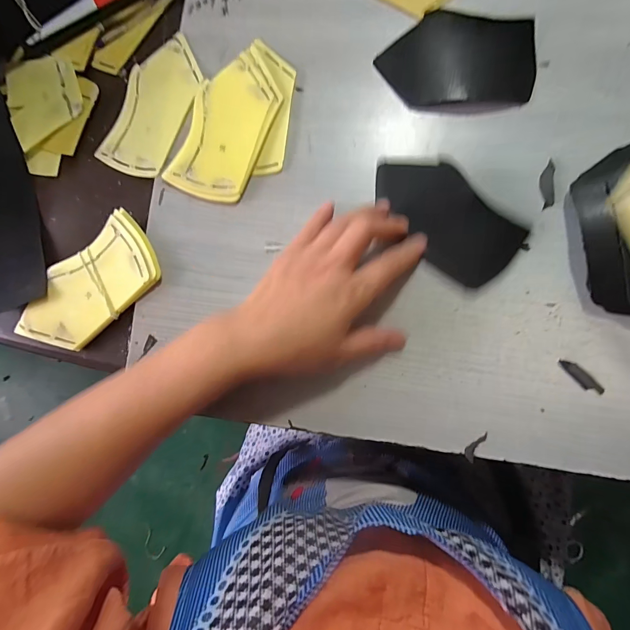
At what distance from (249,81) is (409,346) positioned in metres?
0.284

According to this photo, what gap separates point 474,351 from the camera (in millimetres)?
280

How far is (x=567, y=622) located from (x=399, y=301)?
0.724ft

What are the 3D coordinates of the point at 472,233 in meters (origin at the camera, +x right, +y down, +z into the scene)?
(0.128, -0.066, 0.282)

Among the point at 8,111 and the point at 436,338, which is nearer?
the point at 436,338

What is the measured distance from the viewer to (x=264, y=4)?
1.110 feet

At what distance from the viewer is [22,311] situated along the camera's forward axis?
0.324 m

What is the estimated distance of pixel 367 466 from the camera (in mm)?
372

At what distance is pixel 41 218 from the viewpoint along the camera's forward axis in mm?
344

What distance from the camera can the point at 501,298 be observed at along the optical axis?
28.4cm

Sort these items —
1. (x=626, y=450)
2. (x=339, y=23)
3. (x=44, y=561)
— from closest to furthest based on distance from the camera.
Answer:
(x=44, y=561) → (x=626, y=450) → (x=339, y=23)

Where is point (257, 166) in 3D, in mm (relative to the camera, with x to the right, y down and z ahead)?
(-53, -136, 317)

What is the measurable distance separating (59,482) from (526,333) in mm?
355

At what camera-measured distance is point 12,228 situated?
33.0 centimetres

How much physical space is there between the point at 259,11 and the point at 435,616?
1.635ft

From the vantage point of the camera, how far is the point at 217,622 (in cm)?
18.3

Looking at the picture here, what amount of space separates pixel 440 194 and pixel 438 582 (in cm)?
26.8

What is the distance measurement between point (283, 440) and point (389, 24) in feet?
1.500

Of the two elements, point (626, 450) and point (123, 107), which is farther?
point (123, 107)

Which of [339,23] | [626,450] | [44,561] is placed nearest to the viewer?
[44,561]

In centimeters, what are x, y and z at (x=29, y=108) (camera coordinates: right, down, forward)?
(-28.7, -20.8, 34.9)

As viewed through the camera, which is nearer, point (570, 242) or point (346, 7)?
point (570, 242)

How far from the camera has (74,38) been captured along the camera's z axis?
34.9 cm
